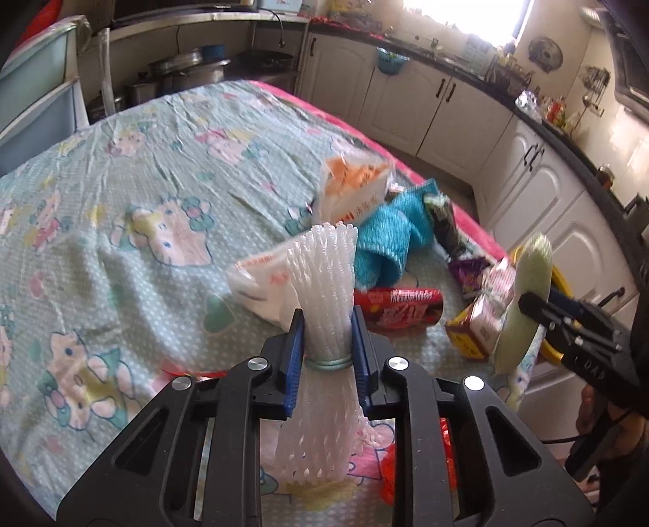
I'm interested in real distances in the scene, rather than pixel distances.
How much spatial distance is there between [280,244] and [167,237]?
0.109 meters

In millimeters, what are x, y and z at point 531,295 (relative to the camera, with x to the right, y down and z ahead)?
(162, 29, 143)

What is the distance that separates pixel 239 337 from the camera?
0.164m

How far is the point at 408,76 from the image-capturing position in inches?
41.38

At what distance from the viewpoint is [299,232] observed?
0.238 metres

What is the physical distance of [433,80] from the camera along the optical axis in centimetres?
100.7

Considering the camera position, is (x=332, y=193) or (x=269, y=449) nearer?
(x=269, y=449)

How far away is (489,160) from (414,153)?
0.490m

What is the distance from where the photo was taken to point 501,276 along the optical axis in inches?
8.09

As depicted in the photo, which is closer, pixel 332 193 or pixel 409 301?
pixel 409 301

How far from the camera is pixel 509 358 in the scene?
161mm

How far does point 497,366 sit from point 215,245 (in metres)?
0.276

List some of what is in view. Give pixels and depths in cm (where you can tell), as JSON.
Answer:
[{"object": "desk", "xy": [142, 170], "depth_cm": 24.5}, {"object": "red wrapper tube", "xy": [400, 312], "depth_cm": 17.9}, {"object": "blue knitted cloth", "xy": [390, 239], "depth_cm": 18.6}, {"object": "white foam net sleeve", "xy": [325, 292]}, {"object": "small carton", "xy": [479, 324], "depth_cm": 16.8}]

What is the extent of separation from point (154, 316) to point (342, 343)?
145 millimetres

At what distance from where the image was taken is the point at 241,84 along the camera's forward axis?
464 millimetres

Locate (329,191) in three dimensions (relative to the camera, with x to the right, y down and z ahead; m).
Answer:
(0.005, -0.057, 0.212)

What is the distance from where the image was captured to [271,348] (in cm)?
9.1

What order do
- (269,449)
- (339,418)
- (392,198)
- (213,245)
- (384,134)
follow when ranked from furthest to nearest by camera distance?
(384,134) → (392,198) → (213,245) → (269,449) → (339,418)
